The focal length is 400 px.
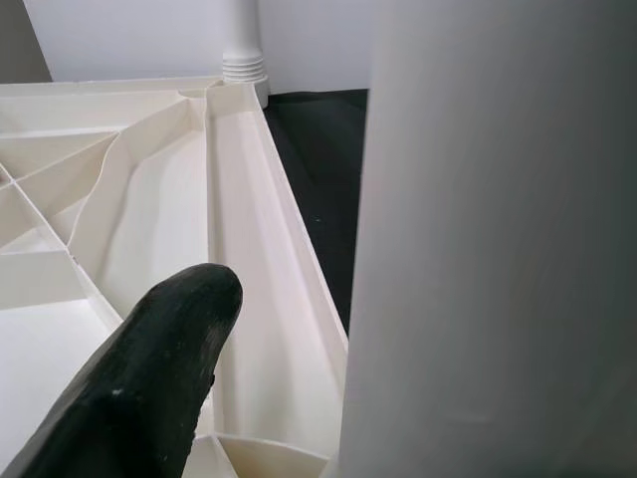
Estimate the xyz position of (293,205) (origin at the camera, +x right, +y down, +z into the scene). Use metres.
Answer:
(-0.016, -0.018, 0.251)

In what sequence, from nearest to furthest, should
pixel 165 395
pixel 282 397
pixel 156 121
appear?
pixel 165 395 < pixel 282 397 < pixel 156 121

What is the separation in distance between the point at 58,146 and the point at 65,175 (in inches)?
2.68

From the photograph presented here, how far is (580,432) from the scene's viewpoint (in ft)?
0.297

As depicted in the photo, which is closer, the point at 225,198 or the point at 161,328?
the point at 161,328

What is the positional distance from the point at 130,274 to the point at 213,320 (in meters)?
0.158

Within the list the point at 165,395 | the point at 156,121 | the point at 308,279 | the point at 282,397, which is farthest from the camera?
the point at 156,121

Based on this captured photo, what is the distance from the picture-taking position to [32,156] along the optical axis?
310 millimetres

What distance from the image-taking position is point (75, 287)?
7.83 inches

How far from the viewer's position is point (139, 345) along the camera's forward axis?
0.210ft

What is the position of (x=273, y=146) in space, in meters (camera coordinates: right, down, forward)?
(-0.036, -0.070, 0.319)

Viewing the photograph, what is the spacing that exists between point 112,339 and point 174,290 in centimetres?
1.6

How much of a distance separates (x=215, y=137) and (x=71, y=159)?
11.5cm

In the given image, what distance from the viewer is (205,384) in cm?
7.5

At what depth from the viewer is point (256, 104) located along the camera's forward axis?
1.369 feet

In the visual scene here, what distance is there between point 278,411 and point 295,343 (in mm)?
35

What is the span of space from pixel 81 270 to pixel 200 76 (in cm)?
31.5

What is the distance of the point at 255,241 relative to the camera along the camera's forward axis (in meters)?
0.238

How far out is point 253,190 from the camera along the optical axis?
286mm

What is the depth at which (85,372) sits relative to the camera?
0.205ft

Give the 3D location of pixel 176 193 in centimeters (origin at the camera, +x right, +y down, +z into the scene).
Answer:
(-10.1, -2.9, 28.5)

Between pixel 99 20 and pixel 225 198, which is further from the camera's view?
pixel 99 20

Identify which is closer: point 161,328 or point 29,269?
point 161,328
